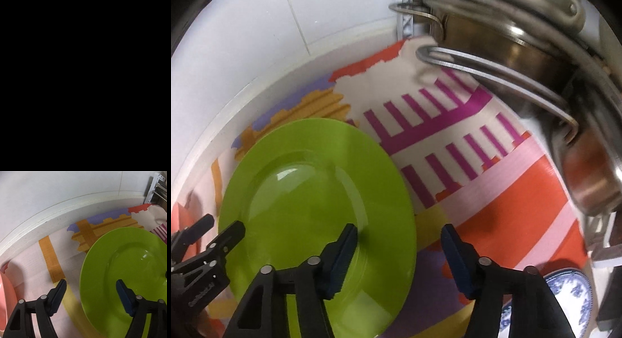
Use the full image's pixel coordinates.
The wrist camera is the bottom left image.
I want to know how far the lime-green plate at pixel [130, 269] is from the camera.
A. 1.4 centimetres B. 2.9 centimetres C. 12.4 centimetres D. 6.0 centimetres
C. 12.4 centimetres
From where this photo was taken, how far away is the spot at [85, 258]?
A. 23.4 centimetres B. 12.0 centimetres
B. 12.0 centimetres
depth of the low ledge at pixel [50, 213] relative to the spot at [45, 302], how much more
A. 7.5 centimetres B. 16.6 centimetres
A. 7.5 centimetres
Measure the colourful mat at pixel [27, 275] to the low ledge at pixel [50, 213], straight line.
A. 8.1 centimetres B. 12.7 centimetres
B. 12.7 centimetres
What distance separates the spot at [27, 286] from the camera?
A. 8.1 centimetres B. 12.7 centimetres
B. 12.7 centimetres
